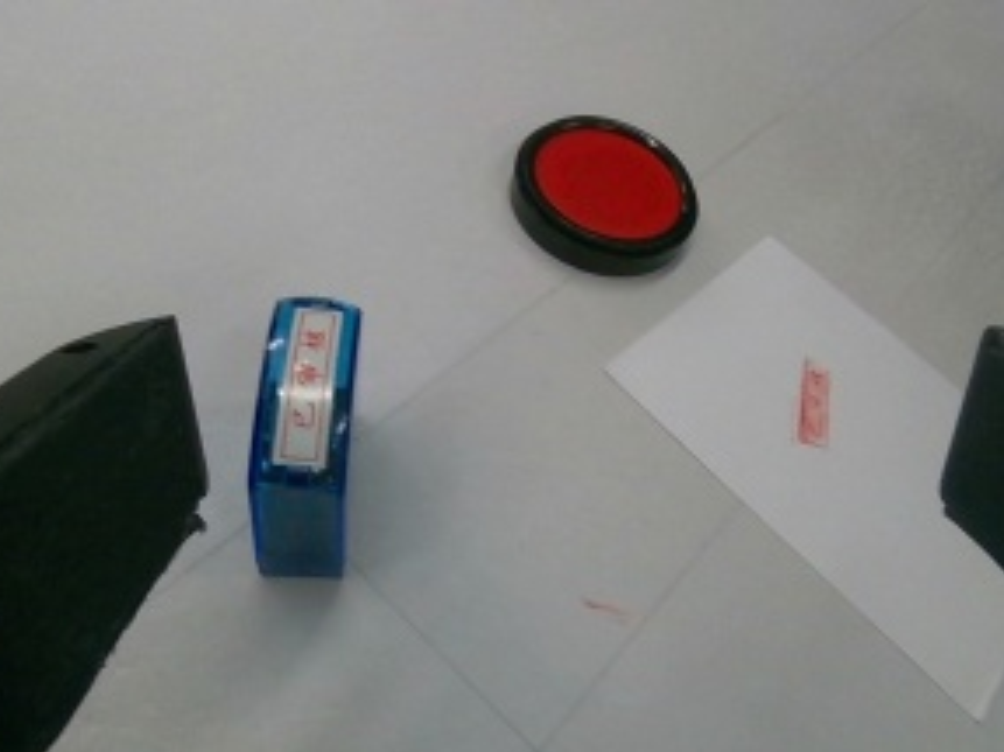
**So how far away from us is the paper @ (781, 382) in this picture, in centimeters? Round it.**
The paper @ (781, 382) sits about 26 centimeters away.

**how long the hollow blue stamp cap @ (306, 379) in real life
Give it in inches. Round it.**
Around 3 inches long.

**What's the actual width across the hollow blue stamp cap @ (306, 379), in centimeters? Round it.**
I'd put it at 2 centimeters.

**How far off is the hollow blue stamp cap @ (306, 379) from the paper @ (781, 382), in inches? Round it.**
I'd say 7 inches.

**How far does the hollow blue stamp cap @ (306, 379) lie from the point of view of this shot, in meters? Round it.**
Maybe 0.16 meters.

